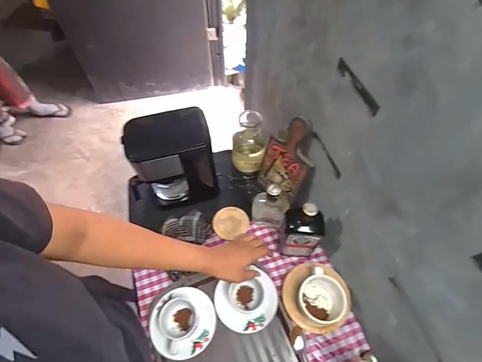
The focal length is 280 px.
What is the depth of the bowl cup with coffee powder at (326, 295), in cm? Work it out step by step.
Edges: (302, 281), (344, 316)
Actual size ≈ 12.1 cm
Apparent size = √((344 - 302)² + (316 - 281)²) = 55 px
Distance = focal length × actual size / apparent size = 280 × 12.1 / 55 = 61.6 cm
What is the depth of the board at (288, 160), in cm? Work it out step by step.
Edges: (302, 117), (263, 189)
Actual size ≈ 21.2 cm
Apparent size = √((302 - 263)² + (189 - 117)²) = 82 px
Distance = focal length × actual size / apparent size = 280 × 21.2 / 82 = 72.4 cm
